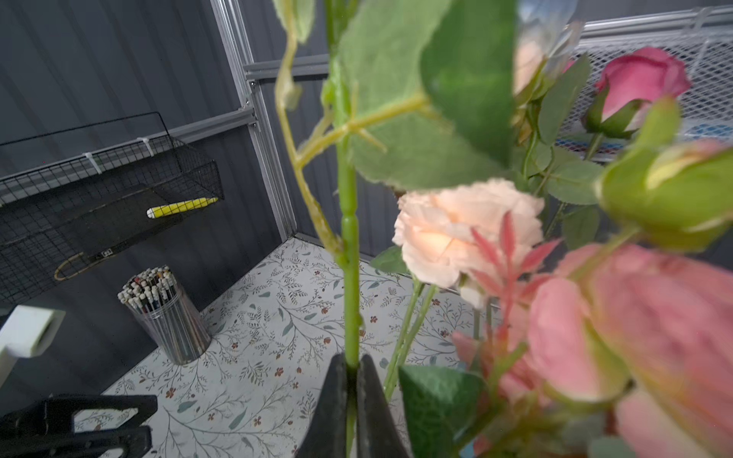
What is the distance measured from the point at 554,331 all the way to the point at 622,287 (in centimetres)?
2.0

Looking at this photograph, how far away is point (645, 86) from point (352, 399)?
0.904ft

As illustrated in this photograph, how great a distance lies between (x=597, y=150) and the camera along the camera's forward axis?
0.735 ft

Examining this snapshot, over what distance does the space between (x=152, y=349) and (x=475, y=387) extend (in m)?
0.782

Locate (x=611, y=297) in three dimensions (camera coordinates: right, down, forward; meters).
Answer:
(0.069, 0.018, 0.069)

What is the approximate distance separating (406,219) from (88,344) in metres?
0.719

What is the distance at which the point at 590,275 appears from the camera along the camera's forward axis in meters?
0.076

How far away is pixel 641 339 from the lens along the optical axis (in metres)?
0.062

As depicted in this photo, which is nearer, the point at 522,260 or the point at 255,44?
the point at 522,260

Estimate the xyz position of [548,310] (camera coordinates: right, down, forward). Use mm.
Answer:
(57, 24, 76)

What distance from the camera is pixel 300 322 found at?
1.926 ft

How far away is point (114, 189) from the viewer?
498 mm

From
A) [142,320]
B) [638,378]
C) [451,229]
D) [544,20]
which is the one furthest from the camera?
[142,320]

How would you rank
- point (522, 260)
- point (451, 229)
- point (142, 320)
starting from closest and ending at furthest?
point (522, 260), point (451, 229), point (142, 320)

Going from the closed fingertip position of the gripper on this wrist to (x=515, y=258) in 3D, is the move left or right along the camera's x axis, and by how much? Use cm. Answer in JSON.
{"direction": "right", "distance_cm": 5.5}

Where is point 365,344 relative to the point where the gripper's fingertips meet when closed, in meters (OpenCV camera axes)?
(0.020, 0.177, 0.430)

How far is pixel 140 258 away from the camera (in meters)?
0.568

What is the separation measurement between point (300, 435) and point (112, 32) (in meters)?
0.734

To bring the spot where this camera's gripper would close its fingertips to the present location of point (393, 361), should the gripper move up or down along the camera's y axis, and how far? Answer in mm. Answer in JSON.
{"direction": "down", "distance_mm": 96}

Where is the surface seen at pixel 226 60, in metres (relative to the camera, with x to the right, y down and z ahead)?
(-0.319, -0.382, 0.640)

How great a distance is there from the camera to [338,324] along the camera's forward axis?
570mm

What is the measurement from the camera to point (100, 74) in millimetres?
463

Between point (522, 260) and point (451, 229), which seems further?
point (451, 229)

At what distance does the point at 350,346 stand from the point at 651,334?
7.9cm

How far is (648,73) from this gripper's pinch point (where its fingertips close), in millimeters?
276

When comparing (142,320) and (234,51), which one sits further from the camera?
(234,51)

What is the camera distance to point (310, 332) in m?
0.564
